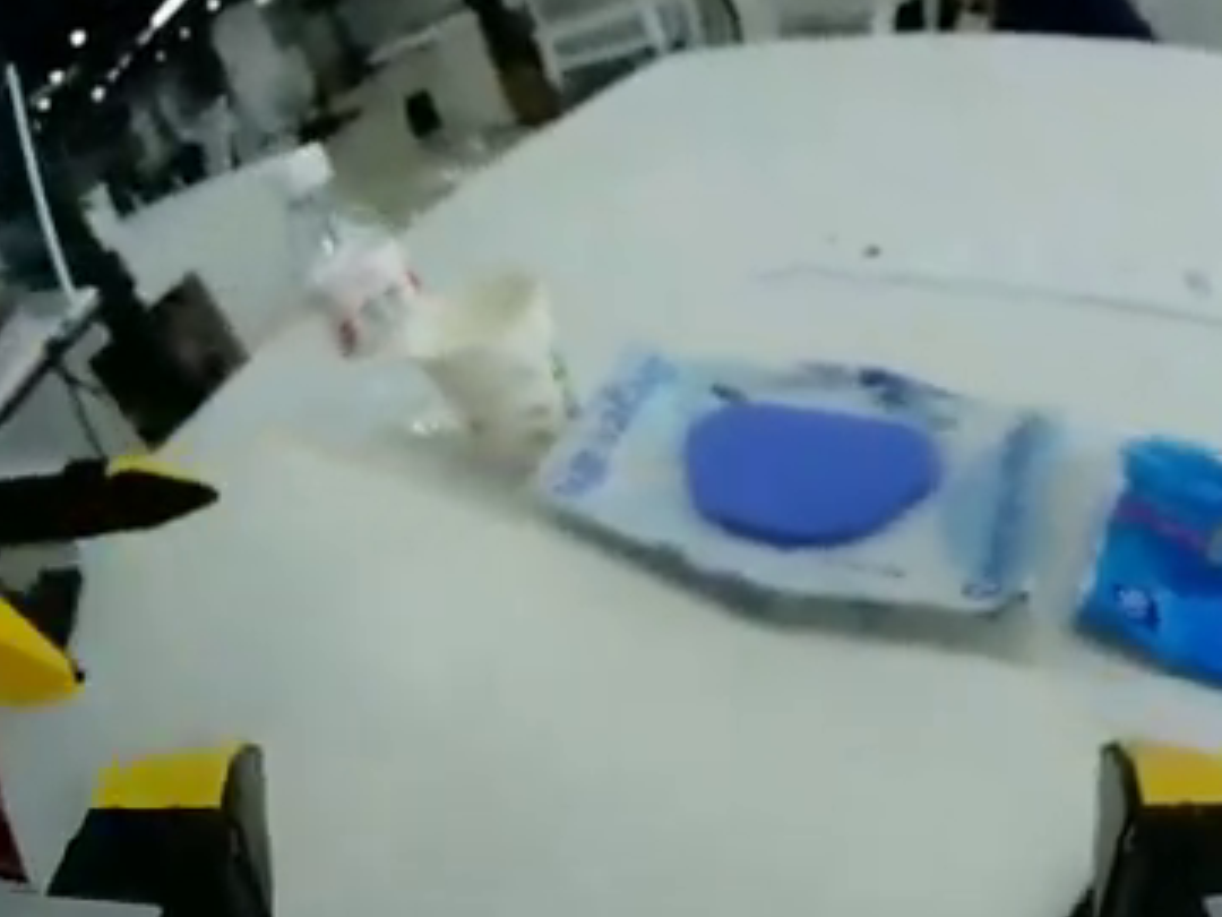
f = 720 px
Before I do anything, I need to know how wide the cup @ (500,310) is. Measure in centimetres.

About 5.7 centimetres, judging by the image.

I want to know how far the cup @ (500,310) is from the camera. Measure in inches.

The depth is 13.4 inches.

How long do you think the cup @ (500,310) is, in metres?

0.090 metres end to end.

